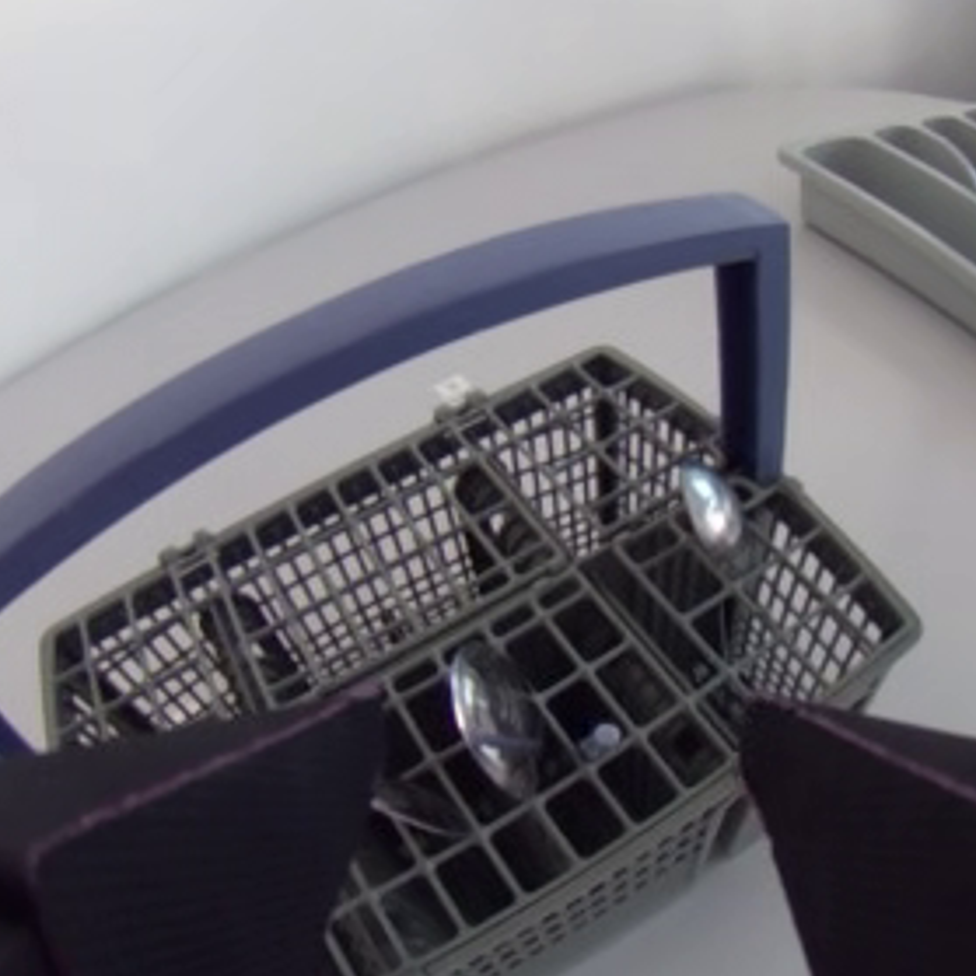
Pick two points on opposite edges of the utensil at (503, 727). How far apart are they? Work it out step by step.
Physical span ~ 3.6 cm
Edge pixels: (459, 647), (535, 785)
Span in pixels = sqrt((535 - 459)**2 + (785 - 647)**2) = 158 px
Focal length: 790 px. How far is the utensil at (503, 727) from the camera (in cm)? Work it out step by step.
Depth = focal length * physical span / span in pixels = 790 * 3.6 / 158 = 18.0 cm
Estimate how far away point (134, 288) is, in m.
0.554
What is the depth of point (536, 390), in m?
0.259
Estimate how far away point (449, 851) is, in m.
0.161
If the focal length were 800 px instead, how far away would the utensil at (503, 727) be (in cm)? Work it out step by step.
Depth = focal length * physical span / span in pixels = 800 * 3.6 / 158 = 18.2 cm
